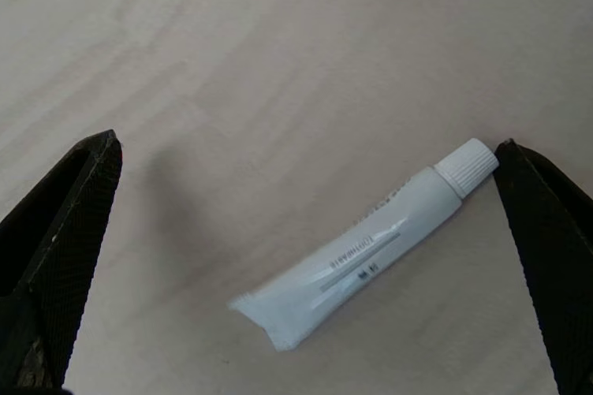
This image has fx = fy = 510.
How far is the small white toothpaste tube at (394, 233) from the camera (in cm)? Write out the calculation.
Physical span ~ 6.6 cm
Opposite edges: (260, 326), (497, 162)
Apparent span = sqrt((497 - 260)**2 + (326 - 162)**2) = 288 px
Depth = focal length * physical span / apparent span = 510 * 6.6 / 288 = 11.7 cm
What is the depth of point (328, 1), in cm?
12.3
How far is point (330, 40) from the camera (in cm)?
12.2
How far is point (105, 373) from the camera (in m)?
0.131
